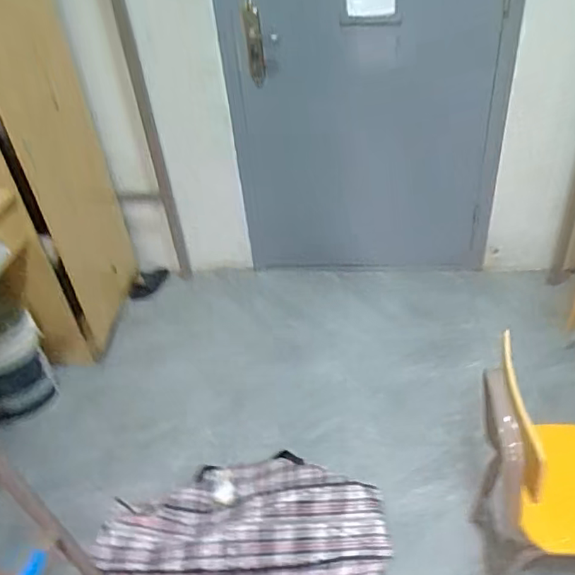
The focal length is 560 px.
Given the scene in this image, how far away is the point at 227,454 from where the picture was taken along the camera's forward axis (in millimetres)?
1966

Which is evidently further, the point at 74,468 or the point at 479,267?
the point at 479,267

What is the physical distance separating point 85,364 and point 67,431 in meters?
0.487

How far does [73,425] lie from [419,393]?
4.063 feet

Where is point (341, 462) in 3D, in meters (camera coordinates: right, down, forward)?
(0.185, 0.608, 1.857)

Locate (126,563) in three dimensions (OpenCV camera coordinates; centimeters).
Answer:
(-37.2, 64.8, 128.7)

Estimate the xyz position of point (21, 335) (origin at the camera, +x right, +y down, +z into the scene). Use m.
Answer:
(-0.908, 0.190, 2.088)

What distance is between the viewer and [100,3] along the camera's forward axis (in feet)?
8.017

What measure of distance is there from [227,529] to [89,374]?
121.0 centimetres

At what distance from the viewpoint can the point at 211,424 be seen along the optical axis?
6.850ft

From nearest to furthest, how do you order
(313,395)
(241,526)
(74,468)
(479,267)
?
1. (241,526)
2. (74,468)
3. (313,395)
4. (479,267)

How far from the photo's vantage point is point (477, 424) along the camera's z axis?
1861 millimetres

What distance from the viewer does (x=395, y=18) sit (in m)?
2.395

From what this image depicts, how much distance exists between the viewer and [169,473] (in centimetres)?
191.7

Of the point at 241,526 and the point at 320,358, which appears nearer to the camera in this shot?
the point at 241,526

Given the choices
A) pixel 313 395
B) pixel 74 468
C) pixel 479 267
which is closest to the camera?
pixel 74 468

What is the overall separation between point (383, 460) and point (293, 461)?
42.2 centimetres

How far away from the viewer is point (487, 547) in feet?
4.837

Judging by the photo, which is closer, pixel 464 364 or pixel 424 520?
pixel 424 520

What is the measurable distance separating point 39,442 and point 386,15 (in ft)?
6.733

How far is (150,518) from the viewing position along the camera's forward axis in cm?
138.2

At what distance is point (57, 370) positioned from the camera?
7.729 ft

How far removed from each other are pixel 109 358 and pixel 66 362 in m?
0.166
